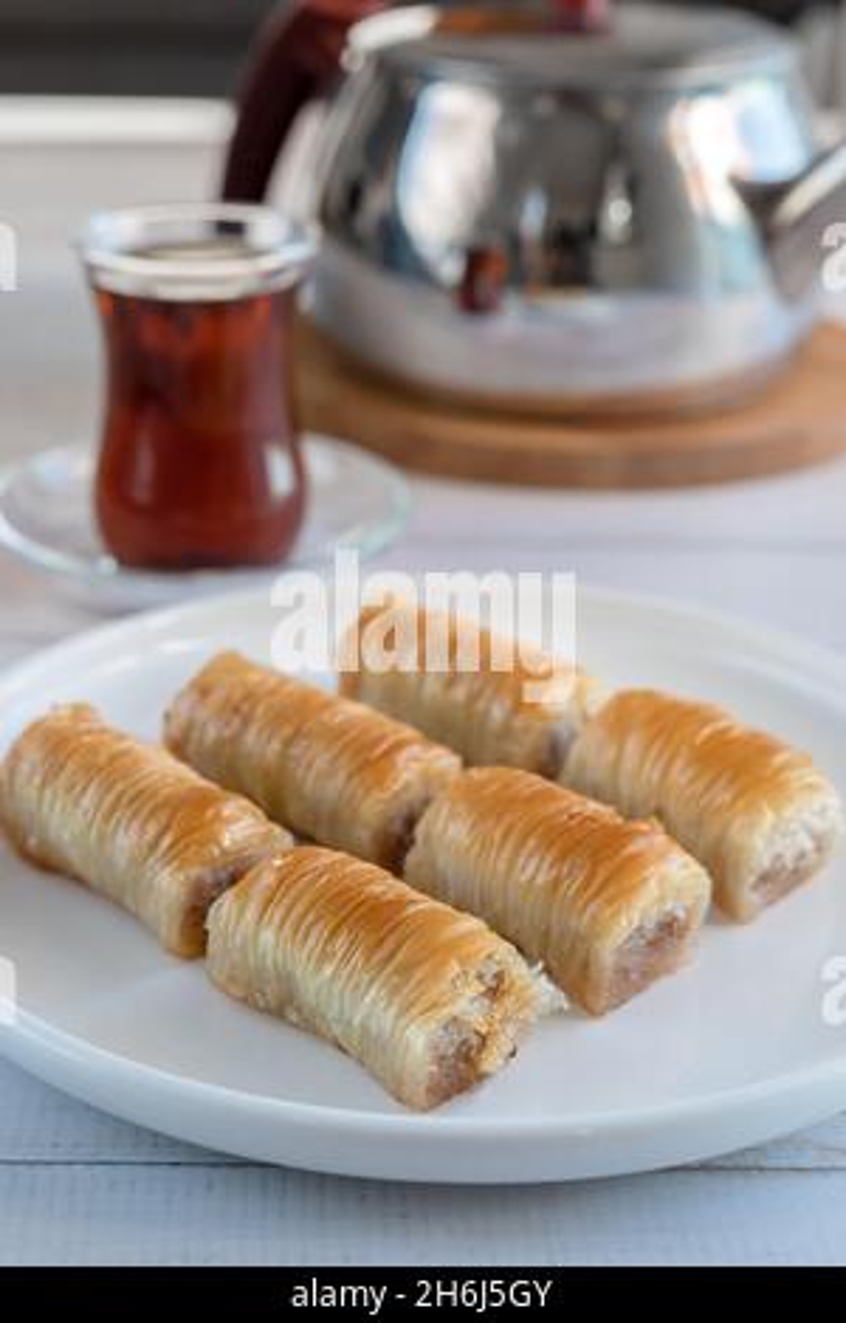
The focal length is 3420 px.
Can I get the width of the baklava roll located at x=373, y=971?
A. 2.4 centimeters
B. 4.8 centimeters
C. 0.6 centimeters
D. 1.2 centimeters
A
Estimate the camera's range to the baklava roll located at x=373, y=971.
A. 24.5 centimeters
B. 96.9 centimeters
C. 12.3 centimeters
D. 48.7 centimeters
D
